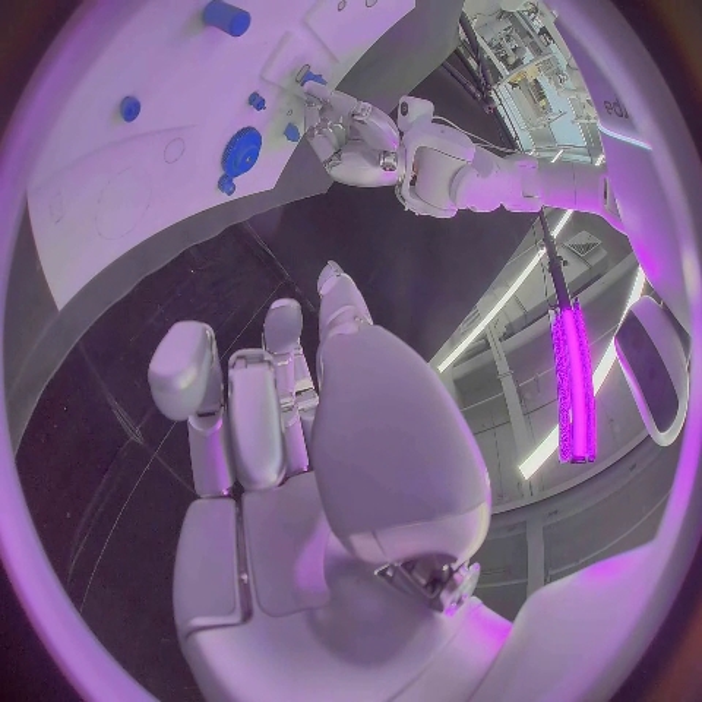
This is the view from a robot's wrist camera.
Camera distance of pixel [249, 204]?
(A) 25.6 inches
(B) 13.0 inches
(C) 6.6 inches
B
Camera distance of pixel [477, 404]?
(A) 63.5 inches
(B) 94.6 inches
B
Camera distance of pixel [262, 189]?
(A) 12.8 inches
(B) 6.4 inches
A
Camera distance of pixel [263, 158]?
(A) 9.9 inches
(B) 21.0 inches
A
